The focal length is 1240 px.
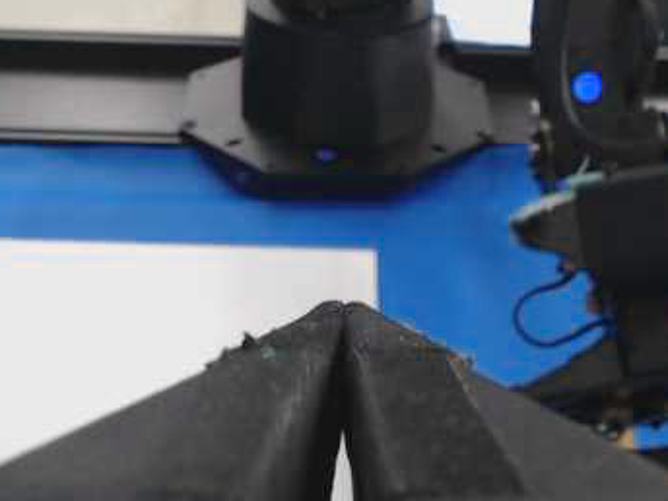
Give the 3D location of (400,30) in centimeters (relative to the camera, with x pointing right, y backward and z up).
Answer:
(3.7, -67.8, 12.0)

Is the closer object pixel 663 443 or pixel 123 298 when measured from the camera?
pixel 663 443

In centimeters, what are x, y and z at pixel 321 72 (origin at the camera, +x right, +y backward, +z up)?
(-0.7, -68.1, 9.7)

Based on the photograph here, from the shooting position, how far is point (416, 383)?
0.089m

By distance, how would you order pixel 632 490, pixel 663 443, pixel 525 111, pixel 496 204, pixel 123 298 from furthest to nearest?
1. pixel 525 111
2. pixel 496 204
3. pixel 123 298
4. pixel 663 443
5. pixel 632 490

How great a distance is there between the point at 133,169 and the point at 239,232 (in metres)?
0.095

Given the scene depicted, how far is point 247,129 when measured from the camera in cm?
72.3

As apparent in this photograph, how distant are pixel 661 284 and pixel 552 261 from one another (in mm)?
263

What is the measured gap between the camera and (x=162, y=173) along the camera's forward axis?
0.702m

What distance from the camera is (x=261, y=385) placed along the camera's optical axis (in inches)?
3.49

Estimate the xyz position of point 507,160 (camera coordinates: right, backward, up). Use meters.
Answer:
(0.103, -0.732, 0.053)

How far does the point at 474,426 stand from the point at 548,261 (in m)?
0.564

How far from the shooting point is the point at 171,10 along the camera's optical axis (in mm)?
3131

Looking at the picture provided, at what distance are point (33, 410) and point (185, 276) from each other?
1.535 ft

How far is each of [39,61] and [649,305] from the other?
567mm

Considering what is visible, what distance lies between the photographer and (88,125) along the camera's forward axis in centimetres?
75.4

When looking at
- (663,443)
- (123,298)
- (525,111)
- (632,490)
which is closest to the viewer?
(632,490)

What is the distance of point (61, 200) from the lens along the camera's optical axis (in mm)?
669

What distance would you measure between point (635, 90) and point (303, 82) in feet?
0.876

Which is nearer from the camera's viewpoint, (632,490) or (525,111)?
(632,490)

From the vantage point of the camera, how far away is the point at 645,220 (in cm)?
35.8

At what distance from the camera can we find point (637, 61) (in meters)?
0.453

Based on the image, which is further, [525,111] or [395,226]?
[525,111]
